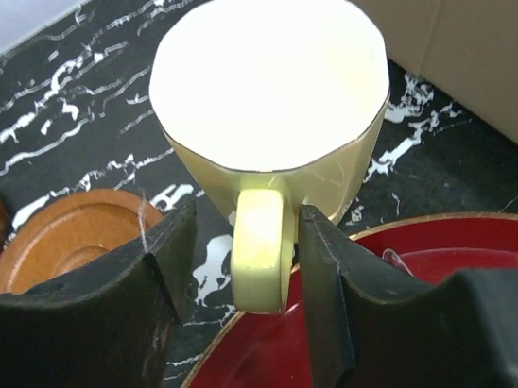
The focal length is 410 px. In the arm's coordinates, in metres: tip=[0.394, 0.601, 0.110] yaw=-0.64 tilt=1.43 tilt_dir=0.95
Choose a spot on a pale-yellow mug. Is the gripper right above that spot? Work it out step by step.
Pale-yellow mug: pixel (271, 81)
Where the gripper would land: (243, 214)
Gap right in the picture: about 0.015 m
Gap up in the picture: about 0.035 m
Picture right, in the arm's axes = (cos(yaw), sin(yaw)) = (cos(-0.64), sin(-0.64)) = (0.802, -0.597)
Picture up, in the arm's axes = (-sin(yaw), cos(yaw)) = (0.597, 0.802)
Move = gap right * picture right + gap up * picture up = 0.015 * (0.802, -0.597) + 0.035 * (0.597, 0.802) = (0.033, 0.019) m
Target = tip + move = (0.394, 0.601) + (0.033, 0.019) = (0.427, 0.620) m
Length of the move = sqrt(0.033^2 + 0.019^2) = 0.038 m
Lined up (within 0.02 m)? 0.038 >= 0.02, so no
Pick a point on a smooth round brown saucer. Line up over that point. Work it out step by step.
Smooth round brown saucer: pixel (82, 227)
Where the gripper would land: (243, 214)
Gap right in the picture: about -0.107 m
Gap up in the picture: about 0.032 m (measured parallel to the ground, though from here the point appears below the landing spot)
Picture right, in the arm's axes = (cos(yaw), sin(yaw)) = (cos(-0.64), sin(-0.64)) = (0.802, -0.597)
Picture up, in the arm's axes = (-sin(yaw), cos(yaw)) = (0.597, 0.802)
Move = gap right * picture right + gap up * picture up = -0.107 * (0.802, -0.597) + 0.032 * (0.597, 0.802) = (-0.067, 0.090) m
Target = tip + move = (0.394, 0.601) + (-0.067, 0.090) = (0.327, 0.691) m
Length of the move = sqrt((-0.067)^2 + 0.090^2) = 0.112 m
Already lined up (within 0.02 m)? 0.112 >= 0.02, so no
